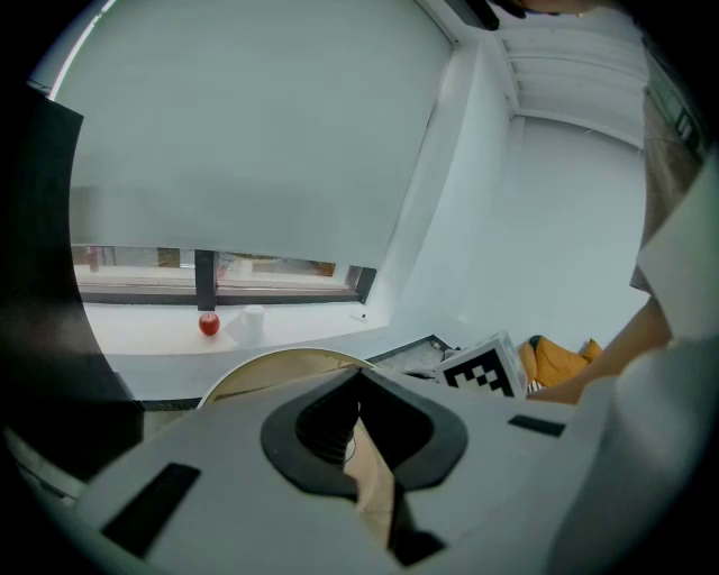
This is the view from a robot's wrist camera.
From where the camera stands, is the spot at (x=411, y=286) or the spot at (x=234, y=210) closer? The spot at (x=234, y=210) is nearer the lens.
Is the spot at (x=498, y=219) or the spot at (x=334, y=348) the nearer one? The spot at (x=334, y=348) is nearer.
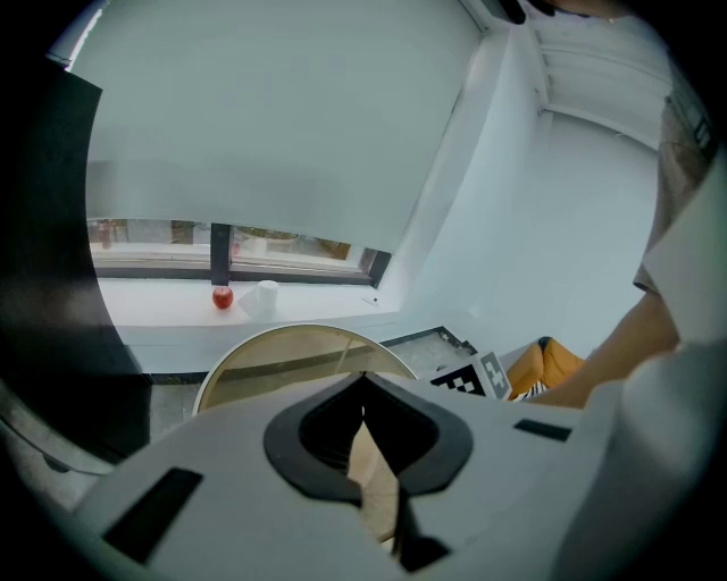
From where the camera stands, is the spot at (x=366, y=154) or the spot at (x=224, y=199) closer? The spot at (x=224, y=199) is nearer the lens.
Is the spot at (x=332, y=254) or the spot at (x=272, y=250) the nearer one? The spot at (x=272, y=250) is nearer.
